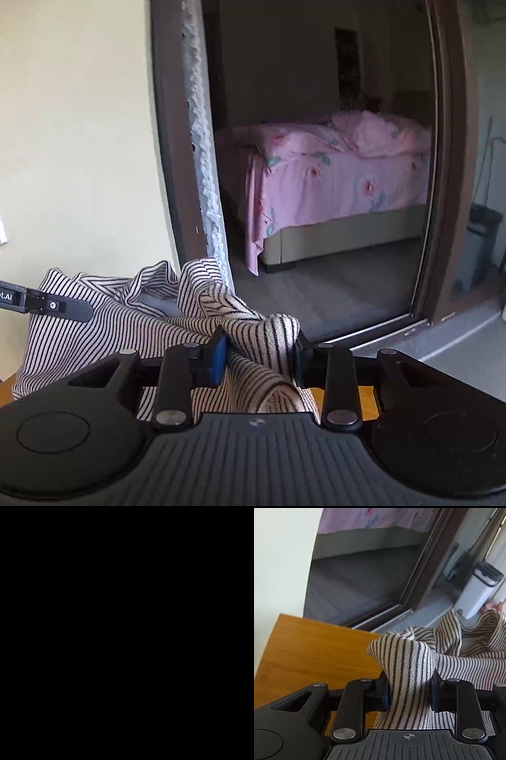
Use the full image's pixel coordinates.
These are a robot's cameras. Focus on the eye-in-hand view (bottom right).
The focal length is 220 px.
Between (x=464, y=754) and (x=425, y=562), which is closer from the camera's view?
(x=464, y=754)

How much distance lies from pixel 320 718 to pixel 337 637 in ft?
0.618

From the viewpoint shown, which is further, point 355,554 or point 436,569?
point 355,554

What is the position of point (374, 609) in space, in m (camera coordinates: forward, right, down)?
(1.142, -0.030, -0.127)

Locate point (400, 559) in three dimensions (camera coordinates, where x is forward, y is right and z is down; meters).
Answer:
(1.668, 0.156, -0.595)

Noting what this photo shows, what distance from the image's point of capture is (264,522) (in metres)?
0.197

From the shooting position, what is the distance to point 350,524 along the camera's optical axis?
117.5 cm

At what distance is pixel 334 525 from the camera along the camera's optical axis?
1.088 metres

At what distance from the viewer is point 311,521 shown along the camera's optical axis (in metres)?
0.247

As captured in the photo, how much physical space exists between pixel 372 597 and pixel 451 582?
0.731 metres

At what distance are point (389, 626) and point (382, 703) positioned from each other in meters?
0.957

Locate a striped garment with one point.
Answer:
(480, 658)

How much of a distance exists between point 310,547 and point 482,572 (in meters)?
1.259

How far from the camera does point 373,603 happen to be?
117.6 cm

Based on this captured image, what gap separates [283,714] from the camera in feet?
0.233

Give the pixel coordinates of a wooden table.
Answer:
[305, 658]

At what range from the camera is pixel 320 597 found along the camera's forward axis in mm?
1074

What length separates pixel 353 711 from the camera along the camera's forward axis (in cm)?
7.9

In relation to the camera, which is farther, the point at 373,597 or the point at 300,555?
the point at 373,597
